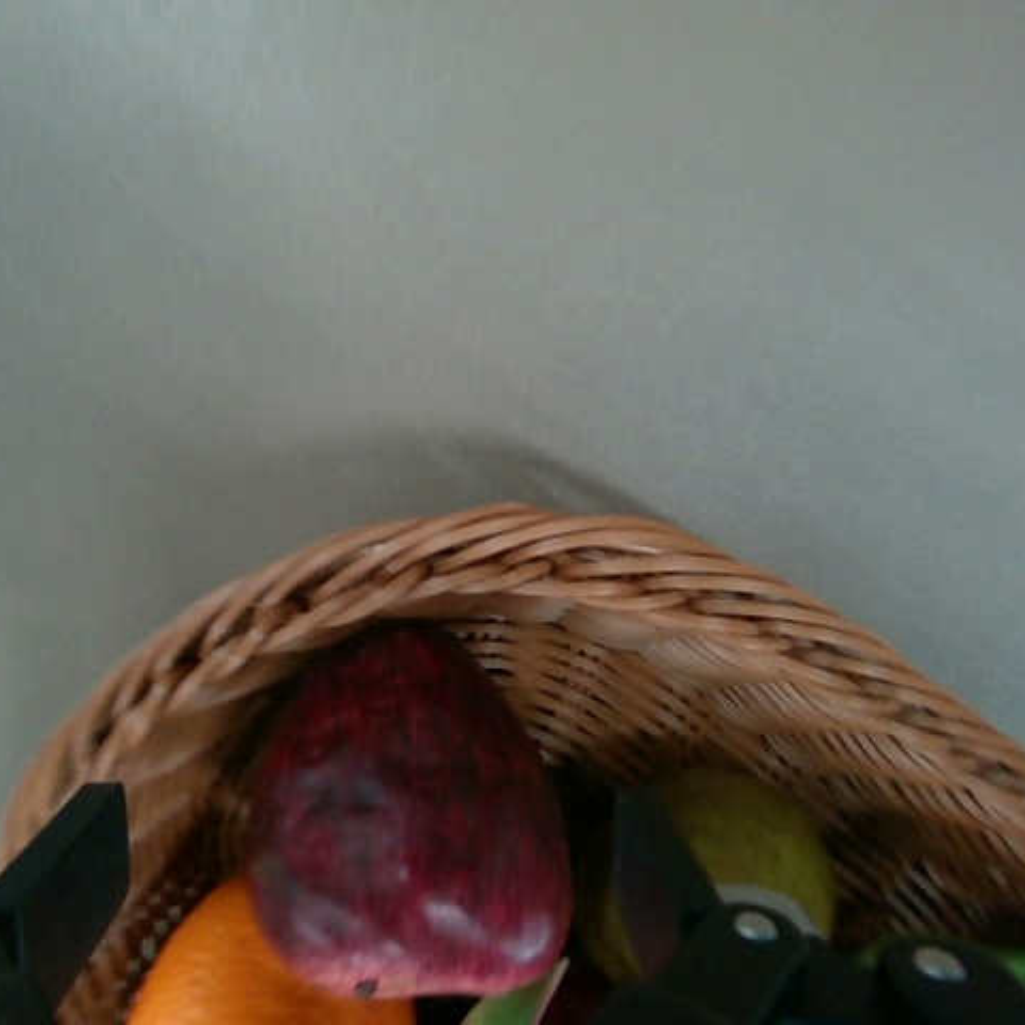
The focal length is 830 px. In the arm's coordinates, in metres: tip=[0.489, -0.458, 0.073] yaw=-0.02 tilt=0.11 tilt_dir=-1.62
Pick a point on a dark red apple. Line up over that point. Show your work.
Dark red apple: pixel (406, 823)
Going straight down, the gripper lands at: (371, 834)
Error right in the picture ≈ 0.007 m
Error up in the picture ≈ 0.003 m
Picture right, in the arm's axes = (cos(yaw), sin(yaw)) = (cos(-0.02), sin(-0.02)) = (1.000, -0.020)
Picture up, in the arm's axes = (-sin(yaw), cos(yaw)) = (0.020, 1.000)
Move = error right × picture right + error up × picture up = 0.007 × (1.000, -0.020) + 0.003 × (0.020, 1.000) = (0.007, 0.003) m
New position = tip + move = (0.489, -0.458) + (0.007, 0.003) = (0.496, -0.455) m
Length of the move = √(0.007² + 0.003²) = 0.008 m
Already lined up (within 0.02 m)? 0.008 < 0.02, so yes
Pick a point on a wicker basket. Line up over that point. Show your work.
Wicker basket: pixel (543, 562)
Going straight down, the gripper lands at: (371, 834)
Error right in the picture ≈ 0.036 m
Error up in the picture ≈ 0.053 m
Picture right, in the arm's axes = (cos(yaw), sin(yaw)) = (cos(-0.02), sin(-0.02)) = (1.000, -0.020)
Picture up, in the arm's axes = (-sin(yaw), cos(yaw)) = (0.020, 1.000)
Move = error right × picture right + error up × picture up = 0.036 × (1.000, -0.020) + 0.053 × (0.020, 1.000) = (0.037, 0.052) m
New position = tip + move = (0.489, -0.458) + (0.037, 0.052) = (0.526, -0.406) m
Length of the move = √(0.037² + 0.052²) = 0.064 m
Already lined up (within 0.02 m)? 0.064 ≥ 0.02, so no
